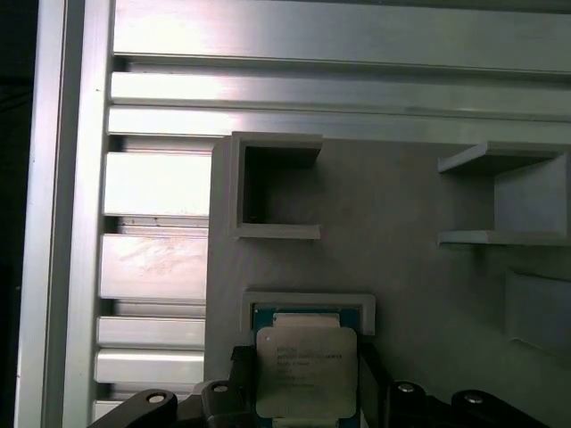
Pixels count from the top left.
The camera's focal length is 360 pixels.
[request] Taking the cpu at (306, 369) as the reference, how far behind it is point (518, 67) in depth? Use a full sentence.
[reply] Taking the cpu at (306, 369) as the reference, point (518, 67) is farther away by 3.2 cm.
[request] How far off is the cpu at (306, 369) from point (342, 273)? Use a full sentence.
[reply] The distance separating point (342, 273) and the cpu at (306, 369) is roughly 4.5 cm.
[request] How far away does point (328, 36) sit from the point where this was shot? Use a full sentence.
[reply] The depth of point (328, 36) is 17.7 cm.
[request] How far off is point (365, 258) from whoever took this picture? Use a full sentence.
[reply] Point (365, 258) lies at roughly 16.6 cm from the camera.
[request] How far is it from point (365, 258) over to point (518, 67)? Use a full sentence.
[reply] The Euclidean distance from point (365, 258) to point (518, 67) measures 12.6 cm.
